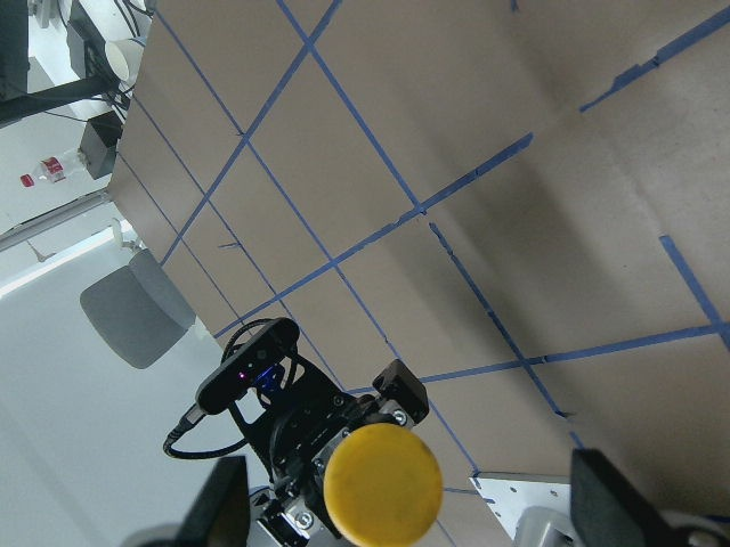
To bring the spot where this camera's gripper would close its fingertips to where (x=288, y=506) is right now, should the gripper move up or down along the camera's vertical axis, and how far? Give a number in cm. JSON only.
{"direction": "down", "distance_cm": 8.6}

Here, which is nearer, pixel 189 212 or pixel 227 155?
pixel 227 155

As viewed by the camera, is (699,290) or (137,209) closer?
(699,290)

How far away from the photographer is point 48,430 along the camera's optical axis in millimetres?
2077

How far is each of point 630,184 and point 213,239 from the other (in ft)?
2.73

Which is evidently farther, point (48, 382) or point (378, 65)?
point (48, 382)

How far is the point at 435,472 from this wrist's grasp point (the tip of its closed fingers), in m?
0.11

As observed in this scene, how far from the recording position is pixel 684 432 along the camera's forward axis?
568mm

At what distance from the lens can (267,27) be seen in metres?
0.67

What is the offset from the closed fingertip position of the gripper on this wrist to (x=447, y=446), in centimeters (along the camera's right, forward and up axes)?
(12.8, 75.1, -23.6)

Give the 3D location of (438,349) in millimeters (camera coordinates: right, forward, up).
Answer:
(107, 785, -109)

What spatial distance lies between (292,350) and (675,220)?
1.136 feet

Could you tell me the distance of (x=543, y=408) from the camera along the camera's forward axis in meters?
0.70

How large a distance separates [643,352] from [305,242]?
0.52 m

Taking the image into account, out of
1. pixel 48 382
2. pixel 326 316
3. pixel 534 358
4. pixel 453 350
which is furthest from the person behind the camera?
pixel 48 382

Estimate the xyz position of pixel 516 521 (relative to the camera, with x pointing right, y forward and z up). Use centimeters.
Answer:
(24.3, 85.9, -40.0)

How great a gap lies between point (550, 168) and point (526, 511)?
561mm

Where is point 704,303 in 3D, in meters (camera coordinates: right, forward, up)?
(0.308, 0.481, -0.026)

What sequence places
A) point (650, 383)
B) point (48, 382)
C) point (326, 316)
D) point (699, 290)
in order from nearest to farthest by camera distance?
1. point (699, 290)
2. point (650, 383)
3. point (326, 316)
4. point (48, 382)

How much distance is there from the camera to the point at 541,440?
2.408 ft

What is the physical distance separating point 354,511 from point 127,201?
1243 millimetres

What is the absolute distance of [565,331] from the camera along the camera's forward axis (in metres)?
0.61

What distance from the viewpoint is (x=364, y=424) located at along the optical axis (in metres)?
0.34

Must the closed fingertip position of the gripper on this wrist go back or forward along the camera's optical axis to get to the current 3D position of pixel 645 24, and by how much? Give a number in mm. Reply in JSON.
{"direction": "forward", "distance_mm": 239}

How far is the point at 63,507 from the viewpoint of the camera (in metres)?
2.00

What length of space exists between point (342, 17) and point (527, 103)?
0.23 meters

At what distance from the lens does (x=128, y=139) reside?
1112 mm
